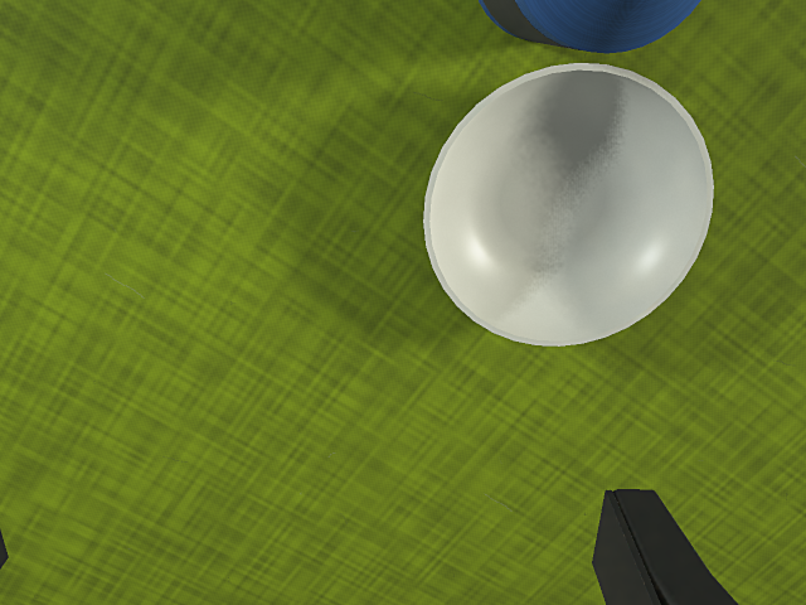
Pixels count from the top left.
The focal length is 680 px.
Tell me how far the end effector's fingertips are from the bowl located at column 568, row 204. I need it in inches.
11 in.

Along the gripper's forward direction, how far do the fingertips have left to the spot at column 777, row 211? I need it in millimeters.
260 mm.

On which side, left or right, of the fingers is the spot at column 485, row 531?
Right.

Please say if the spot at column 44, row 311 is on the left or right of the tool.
Left.

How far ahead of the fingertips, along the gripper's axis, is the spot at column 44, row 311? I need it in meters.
0.25 m.

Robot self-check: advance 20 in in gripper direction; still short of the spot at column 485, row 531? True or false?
False.

